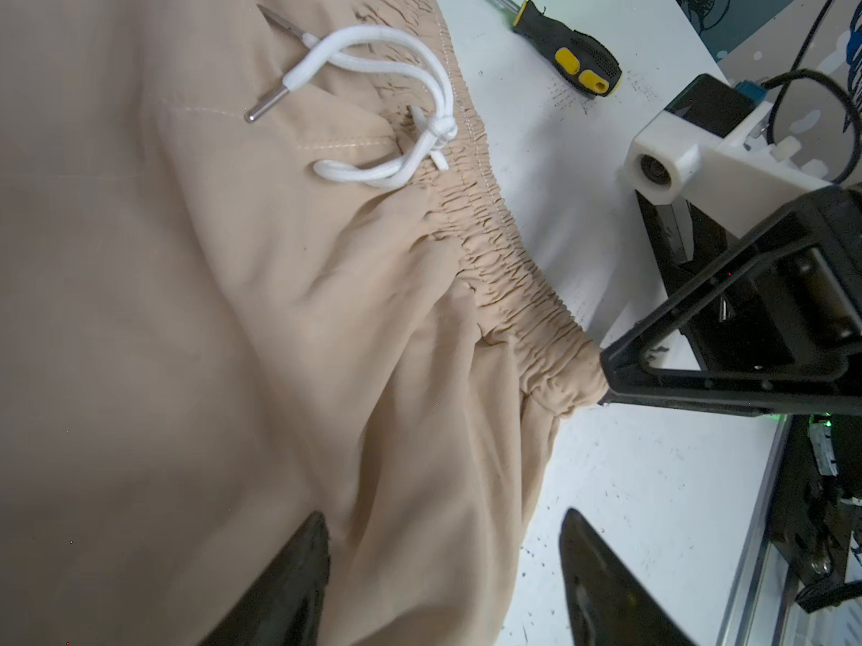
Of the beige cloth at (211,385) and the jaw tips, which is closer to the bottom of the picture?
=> The jaw tips are closer to the bottom edge than the beige cloth at (211,385).
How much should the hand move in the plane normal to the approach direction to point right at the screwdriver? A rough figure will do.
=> Move 0.10m to the right and 0.12m up to align with the screwdriver.
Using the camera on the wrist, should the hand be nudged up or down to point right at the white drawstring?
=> It has to go up to point at the white drawstring.
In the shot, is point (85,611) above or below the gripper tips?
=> Point (85,611) appears below the gripper tips in the shot.
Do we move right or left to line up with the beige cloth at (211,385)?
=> Left, I think.
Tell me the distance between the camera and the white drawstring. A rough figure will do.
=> Around 0.16m.
